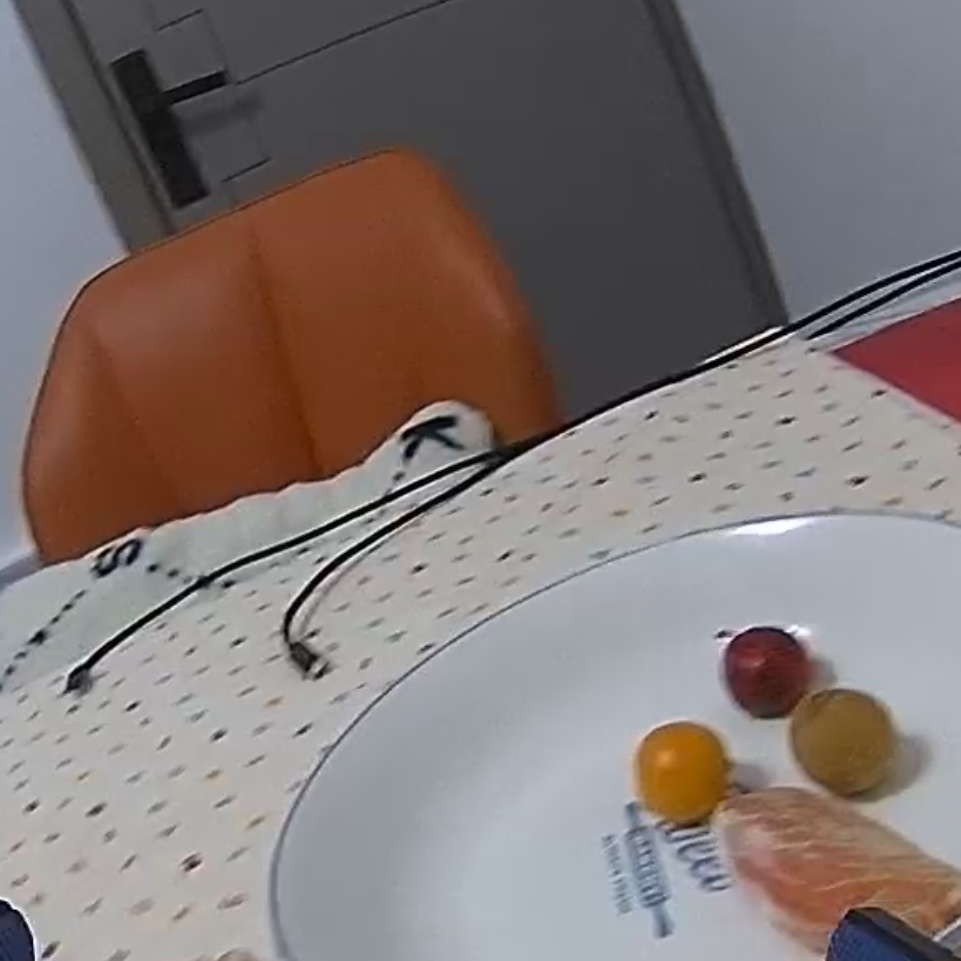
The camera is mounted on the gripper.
In this frame rotated by 180 degrees, is the peeled citrus segment to the left or right of the orange fruit seen at (682,767)?
=> left
Looking from the camera, where would a wedge on the peeled citrus segment stop it from drifting sideways into the orange fruit seen at (682,767), left or right?
=> left
Which side of centre, left or right, is the only one the dark red fruit seen at (765,671) is absent from?
=> left
If this photo were rotated 180 degrees, which side would the brownish fruit seen at (845,742) be on, right or left?
=> left
